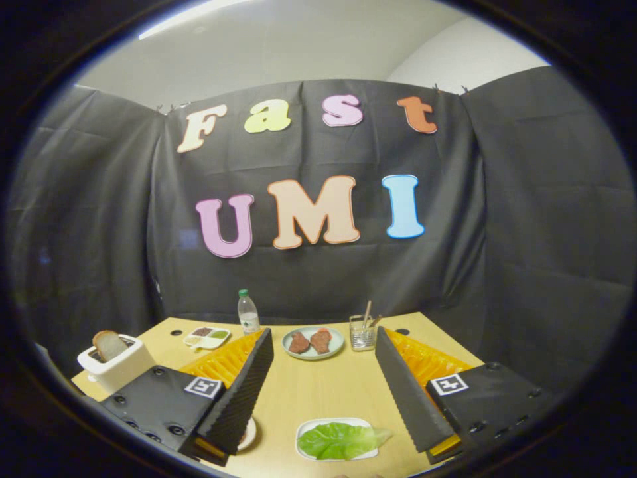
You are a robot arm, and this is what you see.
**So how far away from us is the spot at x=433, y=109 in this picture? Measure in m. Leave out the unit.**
0.885

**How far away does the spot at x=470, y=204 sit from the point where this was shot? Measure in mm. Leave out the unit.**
863

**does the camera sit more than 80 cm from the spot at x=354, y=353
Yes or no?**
No

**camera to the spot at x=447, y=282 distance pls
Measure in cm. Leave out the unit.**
87.8

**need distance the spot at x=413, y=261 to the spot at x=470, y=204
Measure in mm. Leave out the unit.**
449

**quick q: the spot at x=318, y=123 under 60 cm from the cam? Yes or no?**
No

